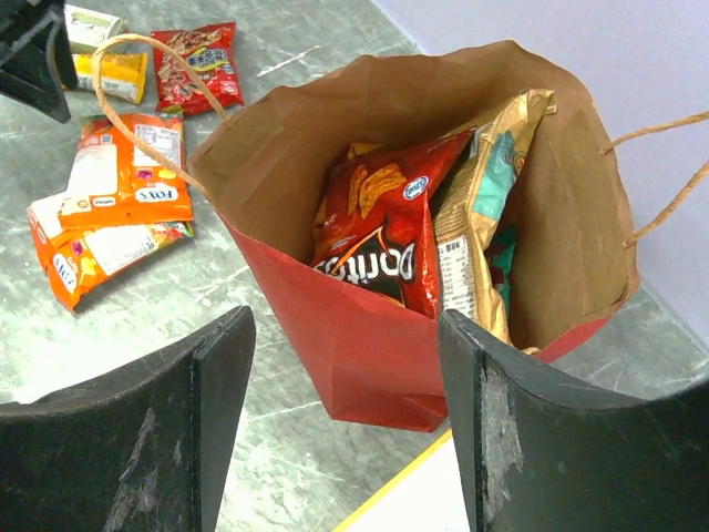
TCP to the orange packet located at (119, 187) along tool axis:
28.2 cm
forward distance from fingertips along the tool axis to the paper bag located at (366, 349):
6.5 cm
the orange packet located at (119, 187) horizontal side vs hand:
Left
